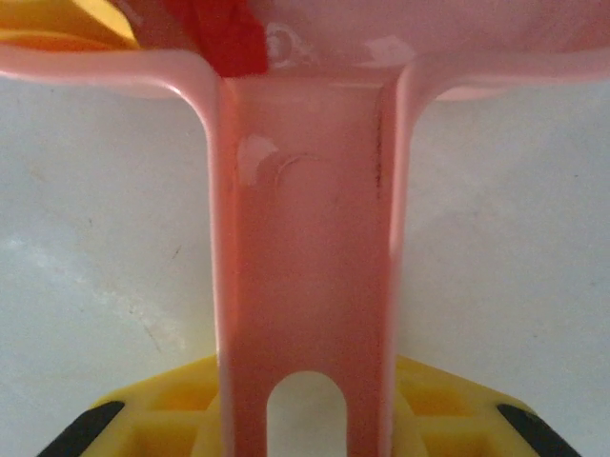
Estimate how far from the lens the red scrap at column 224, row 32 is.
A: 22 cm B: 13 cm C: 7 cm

C: 7 cm

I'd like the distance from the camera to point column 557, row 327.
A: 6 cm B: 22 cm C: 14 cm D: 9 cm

D: 9 cm

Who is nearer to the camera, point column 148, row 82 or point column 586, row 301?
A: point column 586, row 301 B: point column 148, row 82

B: point column 148, row 82

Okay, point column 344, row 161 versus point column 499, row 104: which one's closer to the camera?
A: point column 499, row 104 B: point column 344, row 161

B: point column 344, row 161

